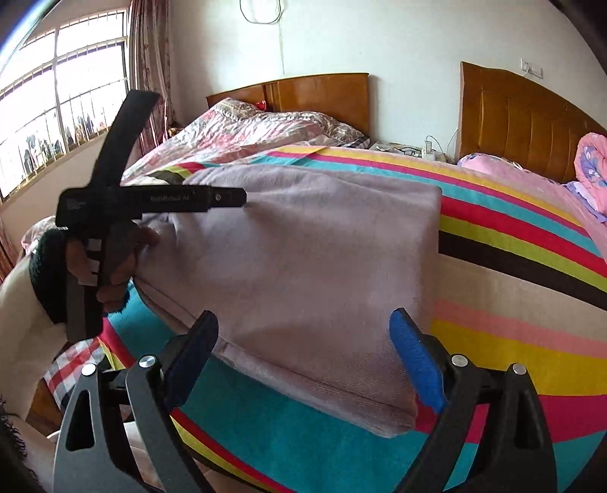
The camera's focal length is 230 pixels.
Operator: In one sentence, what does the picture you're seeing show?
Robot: It shows a greyish-pink piece of fabric on a colorful striped bed, with a hand-held black gripper touching it from the left.
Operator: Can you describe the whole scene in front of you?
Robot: I see a bedroom with a brightly striped cover spread over a bed and a piece of plain, greyish-pink fabric laid out on top of it. A hand on the left holds a black gripper-like tool against the fabric, and black gripper jaws show at the bottom of the view. Behind are wooden headboards against a pale wall, with a barred window and a curtain on the left.
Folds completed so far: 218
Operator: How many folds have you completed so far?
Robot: I have completed 218 folds so far.
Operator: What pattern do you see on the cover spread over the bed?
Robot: Multicolored stripes
Operator: Say whether the point near (323, 273) is located less than 10 inches from the camera that shot this.
Robot: Yes
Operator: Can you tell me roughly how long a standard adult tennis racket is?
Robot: A standard adult tennis racket is about 69 centimeters (27 inches) long.
